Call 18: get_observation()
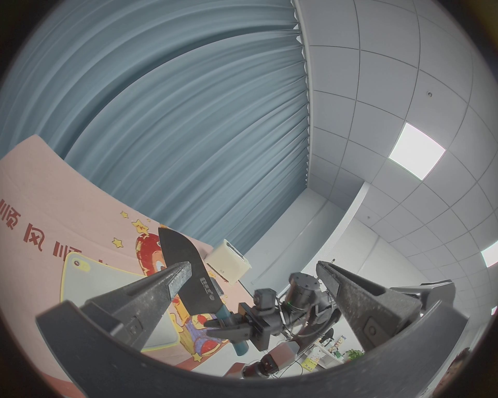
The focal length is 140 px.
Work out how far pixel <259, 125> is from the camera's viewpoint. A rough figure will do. 4 feet.
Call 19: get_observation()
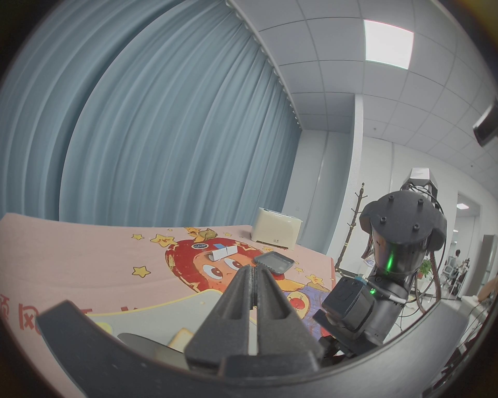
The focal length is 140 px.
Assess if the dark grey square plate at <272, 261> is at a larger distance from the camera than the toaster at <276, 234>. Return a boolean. False
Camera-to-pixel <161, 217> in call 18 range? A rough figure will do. 4 feet.
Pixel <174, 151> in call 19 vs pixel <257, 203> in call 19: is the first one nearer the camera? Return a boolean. True
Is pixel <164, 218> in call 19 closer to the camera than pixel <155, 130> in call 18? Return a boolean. False
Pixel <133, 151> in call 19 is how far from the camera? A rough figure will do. 2 feet.
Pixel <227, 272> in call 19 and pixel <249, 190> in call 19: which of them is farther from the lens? Pixel <249, 190> in call 19.
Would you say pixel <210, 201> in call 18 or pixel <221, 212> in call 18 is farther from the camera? Pixel <221, 212> in call 18.
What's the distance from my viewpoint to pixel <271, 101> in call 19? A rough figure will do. 6 feet.
